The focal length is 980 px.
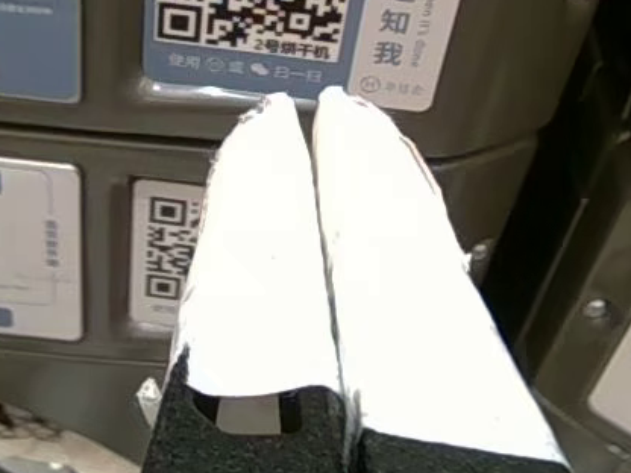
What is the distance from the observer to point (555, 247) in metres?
0.44

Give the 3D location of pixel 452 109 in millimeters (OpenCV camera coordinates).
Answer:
(47, -45, 348)

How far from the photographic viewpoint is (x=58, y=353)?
1.444 feet

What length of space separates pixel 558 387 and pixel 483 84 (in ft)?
0.57

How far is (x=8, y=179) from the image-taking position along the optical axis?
0.36m

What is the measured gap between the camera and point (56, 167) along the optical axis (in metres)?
0.36

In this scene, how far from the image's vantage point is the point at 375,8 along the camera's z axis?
315mm

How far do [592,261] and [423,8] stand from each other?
0.15 meters

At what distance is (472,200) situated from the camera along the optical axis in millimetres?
396

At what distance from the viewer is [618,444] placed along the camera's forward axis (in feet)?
1.50

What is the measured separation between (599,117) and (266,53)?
0.14m

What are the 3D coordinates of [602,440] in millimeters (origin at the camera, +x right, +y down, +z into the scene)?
(126, 90, 458)

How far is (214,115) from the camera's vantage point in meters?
0.34

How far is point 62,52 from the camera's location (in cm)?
31.9

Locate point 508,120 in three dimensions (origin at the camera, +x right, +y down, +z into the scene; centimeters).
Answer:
(6.9, -4.3, 36.4)

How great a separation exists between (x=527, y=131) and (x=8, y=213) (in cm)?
20.0

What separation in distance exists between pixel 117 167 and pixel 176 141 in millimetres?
25

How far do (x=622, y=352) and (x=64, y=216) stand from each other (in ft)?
0.77
